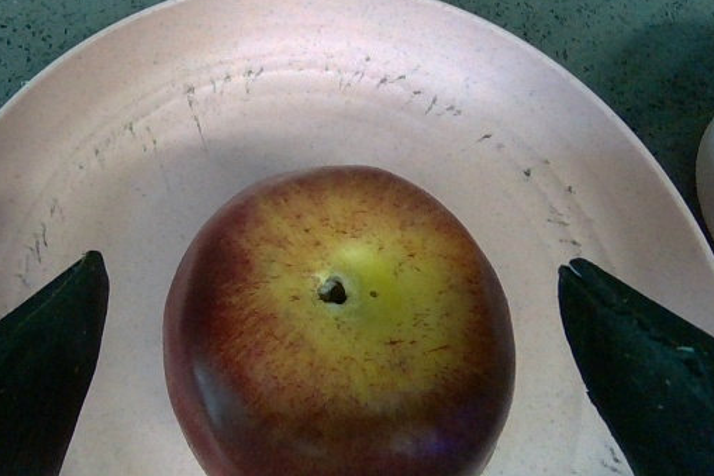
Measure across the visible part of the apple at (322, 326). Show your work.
Actual size ≈ 6.8 cm
Endpoints: (164, 326), (510, 326)
Size in pixels = 510 − 164 = 346 px
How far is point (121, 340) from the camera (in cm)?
16.3
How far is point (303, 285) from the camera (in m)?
0.103
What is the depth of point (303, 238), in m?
0.108
